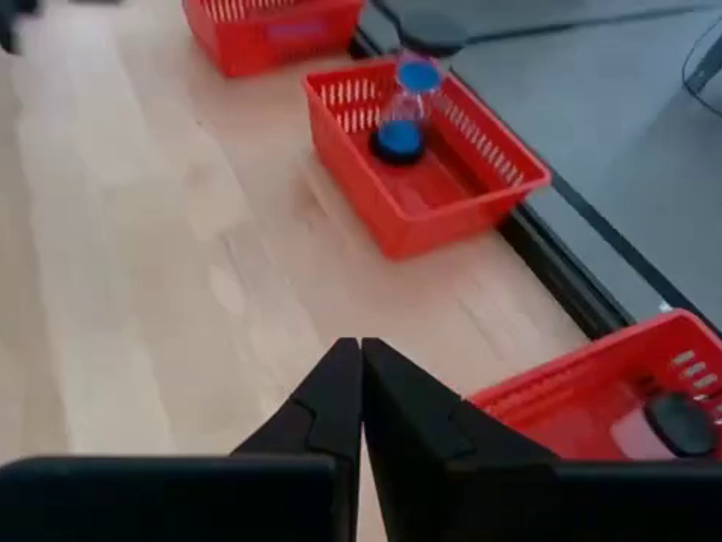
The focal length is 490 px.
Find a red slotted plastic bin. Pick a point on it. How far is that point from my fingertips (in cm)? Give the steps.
Where the fingertips would meet: at (360, 358), depth ~ 10.9 cm
Red slotted plastic bin: at (256, 35), depth ~ 40.6 cm
Forward = object depth - fingertip depth = 40.6 - 10.9 = 29.7 cm
Right of the fingertips ~ -5.8 cm
Down from the fingertips ~ -21.9 cm
Straight-line distance = sqrt(forward**2 + right**2 + down**2) = sqrt(29.7**2 + (-5.8)**2 + (-21.9)**2) = 37.4 cm
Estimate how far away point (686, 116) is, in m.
1.889
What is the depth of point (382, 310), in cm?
29.7
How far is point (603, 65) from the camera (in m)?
2.072
